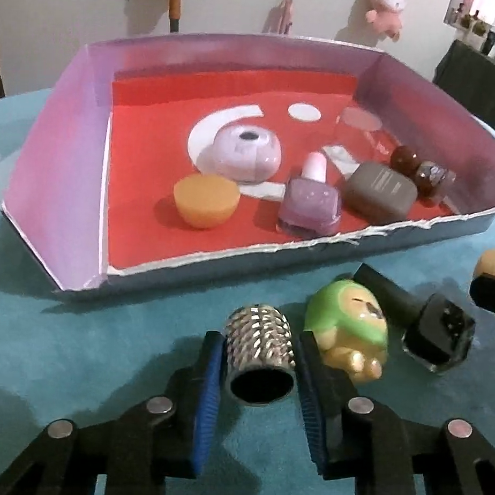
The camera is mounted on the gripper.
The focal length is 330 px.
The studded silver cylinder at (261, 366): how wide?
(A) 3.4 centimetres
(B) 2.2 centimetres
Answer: (B) 2.2 centimetres
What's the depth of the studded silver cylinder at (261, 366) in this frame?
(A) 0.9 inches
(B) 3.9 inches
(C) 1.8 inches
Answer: (B) 3.9 inches
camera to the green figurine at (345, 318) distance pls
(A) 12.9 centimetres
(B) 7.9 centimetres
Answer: (A) 12.9 centimetres
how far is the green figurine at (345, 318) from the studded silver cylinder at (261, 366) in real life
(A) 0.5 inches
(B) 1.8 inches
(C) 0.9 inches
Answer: (B) 1.8 inches
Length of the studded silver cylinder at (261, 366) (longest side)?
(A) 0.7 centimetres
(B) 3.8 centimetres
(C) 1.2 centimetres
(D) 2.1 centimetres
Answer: (B) 3.8 centimetres
